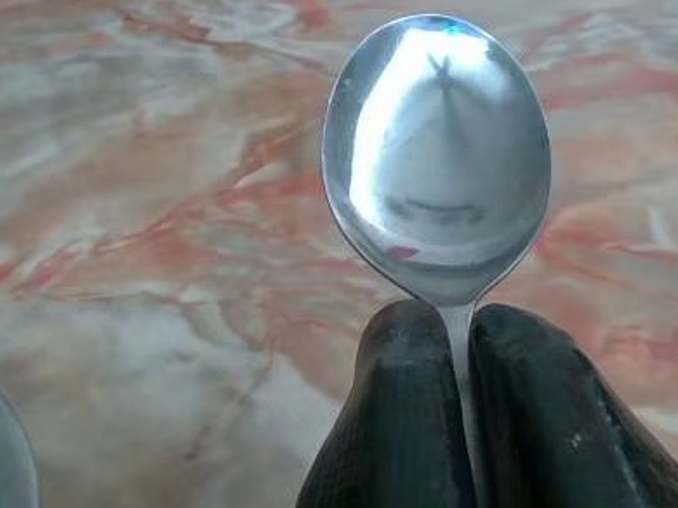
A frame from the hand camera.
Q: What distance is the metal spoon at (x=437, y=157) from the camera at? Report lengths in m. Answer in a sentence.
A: From where the picture was taken, the metal spoon at (x=437, y=157) is about 0.118 m away.
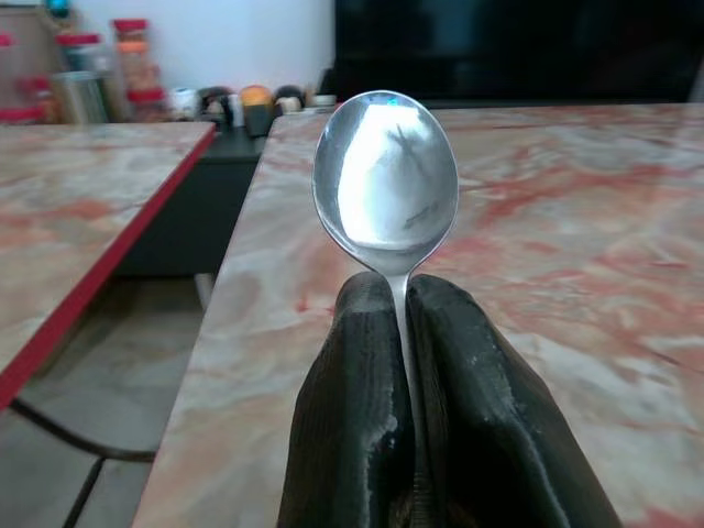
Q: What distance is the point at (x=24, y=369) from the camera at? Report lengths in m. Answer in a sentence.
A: From where the picture was taken, the point at (x=24, y=369) is about 0.242 m away.
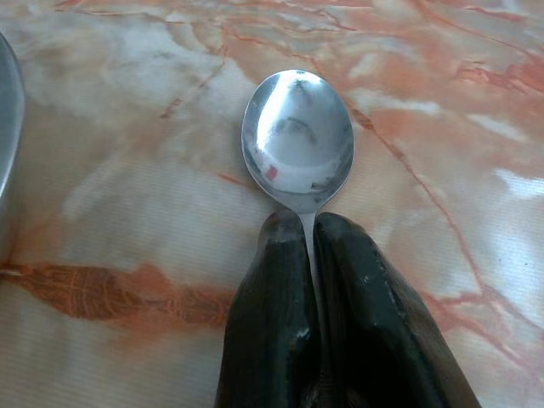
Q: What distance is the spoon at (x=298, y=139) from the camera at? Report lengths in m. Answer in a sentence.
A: From where the picture was taken, the spoon at (x=298, y=139) is about 0.120 m away.
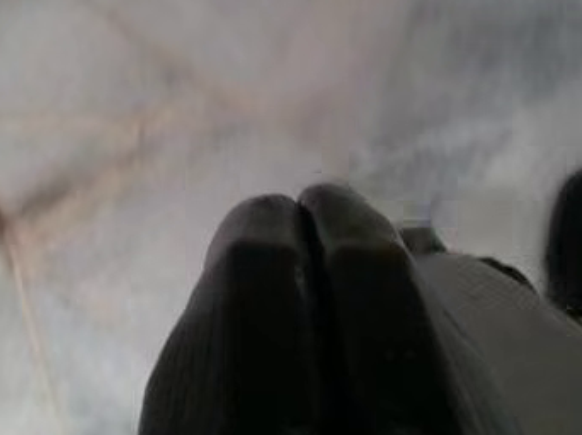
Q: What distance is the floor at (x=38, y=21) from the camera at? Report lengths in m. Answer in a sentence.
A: From where the picture was taken, the floor at (x=38, y=21) is about 0.589 m away.
